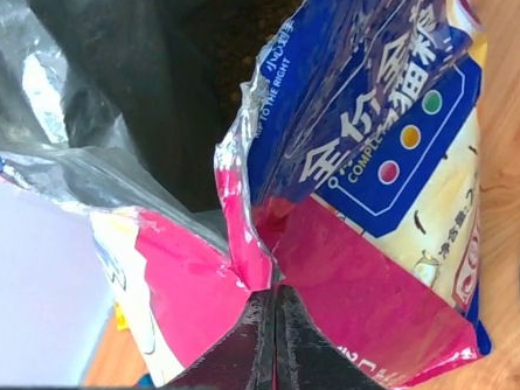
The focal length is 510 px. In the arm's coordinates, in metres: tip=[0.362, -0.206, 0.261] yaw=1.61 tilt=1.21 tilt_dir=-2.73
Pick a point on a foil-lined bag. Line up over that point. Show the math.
Foil-lined bag: at (212, 241)
Spot straight below the gripper: (276, 292)
Error right in the picture ≈ 0.002 m
Error up in the picture ≈ 0.012 m
Picture right, in the arm's axes = (cos(yaw), sin(yaw)) = (cos(1.61), sin(1.61)) = (-0.039, 0.999)
Picture up, in the arm's axes = (-sin(yaw), cos(yaw)) = (-0.999, -0.039)
Move = error right * picture right + error up * picture up = 0.002 * (-0.039, 0.999) + 0.012 * (-0.999, -0.039) = (-0.012, 0.002) m
Goal = tip + move = (0.362, -0.206) + (-0.012, 0.002) = (0.350, -0.204) m
Length of the move = sqrt((-0.012)^2 + 0.002^2) = 0.012 m
Lined up already (within 0.02 m)? 0.012 < 0.02, so yes
